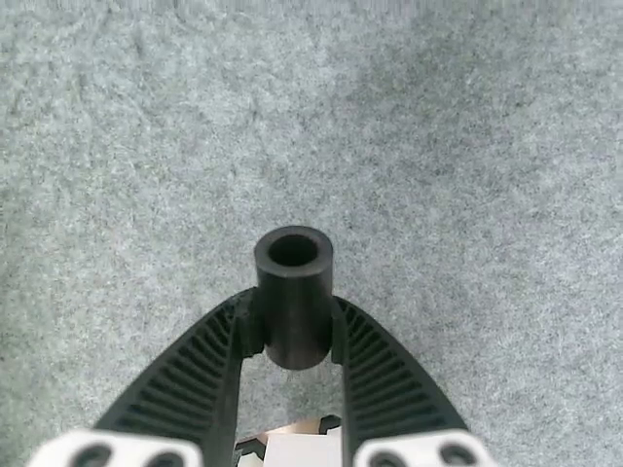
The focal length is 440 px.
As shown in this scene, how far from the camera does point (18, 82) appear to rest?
0.241m

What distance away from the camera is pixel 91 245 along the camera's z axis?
0.253m

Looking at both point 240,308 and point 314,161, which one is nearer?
point 240,308

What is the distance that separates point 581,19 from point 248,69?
18.2cm

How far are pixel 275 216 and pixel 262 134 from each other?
0.151ft

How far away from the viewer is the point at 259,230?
0.251m

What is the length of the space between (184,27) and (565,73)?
0.681ft

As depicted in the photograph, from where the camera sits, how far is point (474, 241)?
25.2 cm

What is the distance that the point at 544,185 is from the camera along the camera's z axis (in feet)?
0.811

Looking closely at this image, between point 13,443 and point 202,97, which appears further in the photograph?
point 13,443

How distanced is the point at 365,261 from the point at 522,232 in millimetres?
90

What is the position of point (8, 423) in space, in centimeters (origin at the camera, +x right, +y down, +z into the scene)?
(-19.2, 11.6, 26.7)

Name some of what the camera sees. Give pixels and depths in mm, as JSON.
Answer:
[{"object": "black sleeve", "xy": [292, 293], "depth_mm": 113}]

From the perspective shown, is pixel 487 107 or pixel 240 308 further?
pixel 487 107

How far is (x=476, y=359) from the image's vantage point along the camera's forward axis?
260mm

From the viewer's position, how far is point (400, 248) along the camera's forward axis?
25.2cm

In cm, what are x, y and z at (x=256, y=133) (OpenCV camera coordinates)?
(-3.6, -5.6, 24.4)

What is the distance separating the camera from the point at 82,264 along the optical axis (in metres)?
0.254
